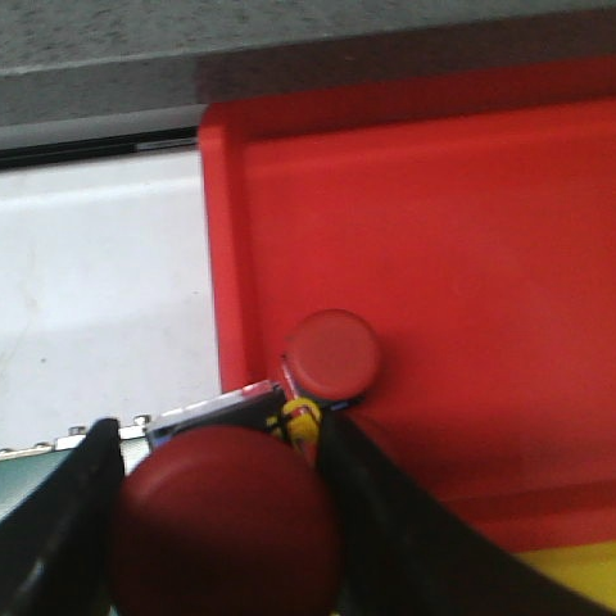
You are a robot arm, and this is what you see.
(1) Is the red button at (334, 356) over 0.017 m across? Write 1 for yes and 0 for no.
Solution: 1
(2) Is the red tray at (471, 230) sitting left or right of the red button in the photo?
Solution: Right
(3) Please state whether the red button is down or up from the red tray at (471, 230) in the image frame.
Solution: Down
